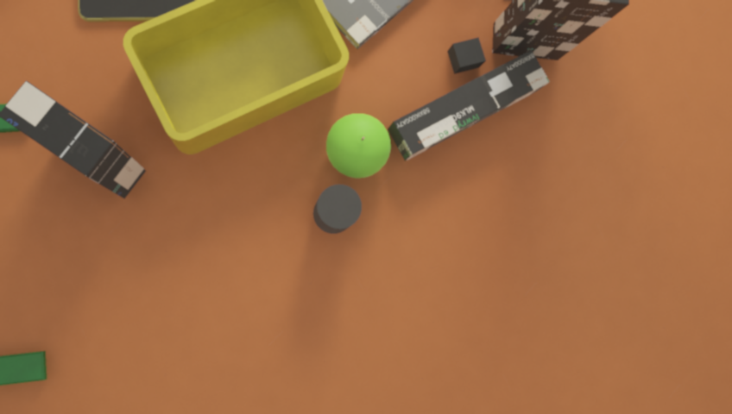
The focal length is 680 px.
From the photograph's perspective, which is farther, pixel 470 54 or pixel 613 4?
pixel 470 54

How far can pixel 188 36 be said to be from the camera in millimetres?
777

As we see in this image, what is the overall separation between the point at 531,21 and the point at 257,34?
0.310m

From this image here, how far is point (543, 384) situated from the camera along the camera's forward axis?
79.9 centimetres

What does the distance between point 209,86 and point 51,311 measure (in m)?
0.300

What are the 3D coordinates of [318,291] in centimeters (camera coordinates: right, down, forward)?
(-5.3, 9.5, 77.5)

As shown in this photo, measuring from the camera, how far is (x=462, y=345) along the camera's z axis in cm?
79.1

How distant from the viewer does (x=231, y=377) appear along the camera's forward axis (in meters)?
0.751

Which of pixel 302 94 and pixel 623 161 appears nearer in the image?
pixel 302 94

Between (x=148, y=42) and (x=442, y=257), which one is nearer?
(x=148, y=42)

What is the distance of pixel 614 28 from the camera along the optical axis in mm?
863

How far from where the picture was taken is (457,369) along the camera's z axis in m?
0.787

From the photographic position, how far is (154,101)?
70.0 centimetres

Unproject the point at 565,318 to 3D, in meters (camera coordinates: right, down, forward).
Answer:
(0.237, 0.133, 0.811)

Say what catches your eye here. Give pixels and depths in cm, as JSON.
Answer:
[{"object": "bin", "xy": [234, 65], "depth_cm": 78.8}, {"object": "block", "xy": [466, 55], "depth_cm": 80.3}, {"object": "box", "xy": [467, 105], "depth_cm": 78.2}]

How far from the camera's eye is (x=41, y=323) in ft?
2.398

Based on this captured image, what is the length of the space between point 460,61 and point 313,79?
0.611 ft

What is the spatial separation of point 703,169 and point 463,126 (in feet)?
1.072
